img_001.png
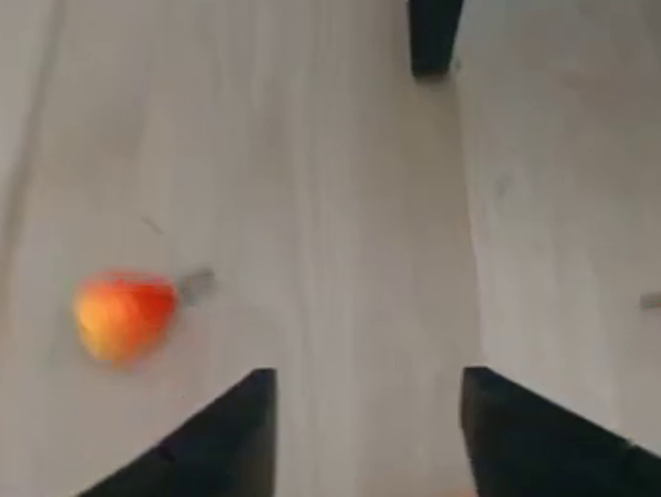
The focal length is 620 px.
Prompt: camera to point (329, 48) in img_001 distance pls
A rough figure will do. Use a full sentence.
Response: In camera coordinates, point (329, 48) in img_001 has a depth of 29 centimetres.

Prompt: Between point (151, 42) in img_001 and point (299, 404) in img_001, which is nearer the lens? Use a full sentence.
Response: In the depth comparison of point (299, 404) in img_001 and point (151, 42) in img_001, the closer one is point (299, 404) in img_001.

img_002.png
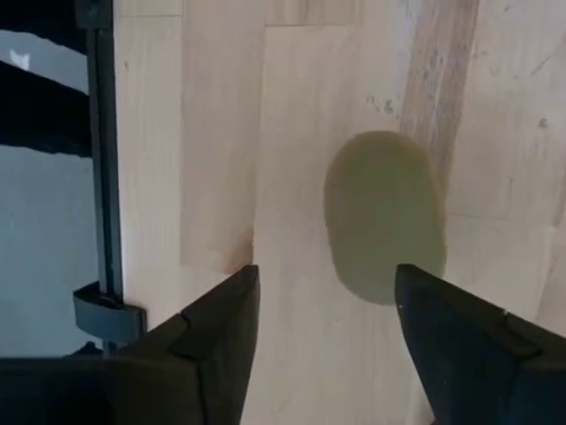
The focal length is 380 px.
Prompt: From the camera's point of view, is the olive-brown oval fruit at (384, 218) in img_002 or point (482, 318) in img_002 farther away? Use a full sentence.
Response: As for point (482, 318) in img_002 and the olive-brown oval fruit at (384, 218) in img_002, the farther away is the olive-brown oval fruit at (384, 218) in img_002.

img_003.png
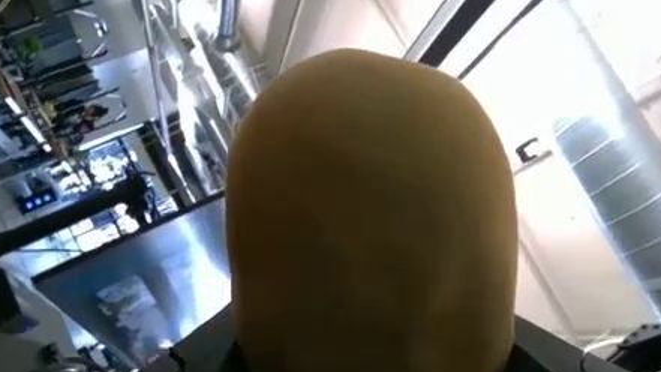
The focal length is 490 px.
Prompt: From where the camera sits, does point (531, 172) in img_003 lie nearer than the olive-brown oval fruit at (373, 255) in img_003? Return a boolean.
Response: false

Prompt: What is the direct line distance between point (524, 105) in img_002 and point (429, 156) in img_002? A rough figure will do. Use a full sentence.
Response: distance from point (524, 105) in img_002 to point (429, 156) in img_002 is roughly 4 centimetres

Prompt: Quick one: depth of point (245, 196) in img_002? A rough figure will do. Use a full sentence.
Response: Point (245, 196) in img_002 appears at a camera distance of 21 centimetres.

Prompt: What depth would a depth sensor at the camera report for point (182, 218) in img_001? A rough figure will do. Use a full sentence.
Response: Measured from the camera, point (182, 218) in img_001 is 25 centimetres away.

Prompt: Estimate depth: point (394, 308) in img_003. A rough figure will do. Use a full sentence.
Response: The distance from the camera to point (394, 308) in img_003 is 7 centimetres.

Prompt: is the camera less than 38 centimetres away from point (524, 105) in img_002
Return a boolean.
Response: true

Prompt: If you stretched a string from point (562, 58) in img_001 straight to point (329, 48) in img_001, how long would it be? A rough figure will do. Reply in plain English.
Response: Straight-line distance, point (562, 58) in img_001 to point (329, 48) in img_001: 11 centimetres.

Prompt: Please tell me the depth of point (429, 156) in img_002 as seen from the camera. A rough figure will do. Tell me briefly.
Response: Point (429, 156) in img_002 is at a depth of 17 centimetres.

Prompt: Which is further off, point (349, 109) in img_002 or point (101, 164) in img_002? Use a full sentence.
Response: Checking point (349, 109) in img_002 against point (101, 164) in img_002, the farther from the camera turns out to be point (101, 164) in img_002.

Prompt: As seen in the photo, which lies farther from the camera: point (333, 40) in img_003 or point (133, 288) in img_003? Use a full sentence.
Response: Comparing point (333, 40) in img_003 with point (133, 288) in img_003, the object at greater depth is point (333, 40) in img_003.

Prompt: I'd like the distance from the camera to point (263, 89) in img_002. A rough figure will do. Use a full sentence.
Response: Along the camera's viewing axis, point (263, 89) in img_002 is 19 centimetres out.

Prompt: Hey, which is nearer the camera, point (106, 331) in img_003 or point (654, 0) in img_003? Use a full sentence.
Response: Of point (106, 331) in img_003 and point (654, 0) in img_003, nearest the camera position is point (106, 331) in img_003.

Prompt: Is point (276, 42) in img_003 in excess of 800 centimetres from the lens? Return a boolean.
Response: false

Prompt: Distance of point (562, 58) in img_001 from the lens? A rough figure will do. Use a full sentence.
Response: Point (562, 58) in img_001 lies at roughly 29 centimetres from the camera.

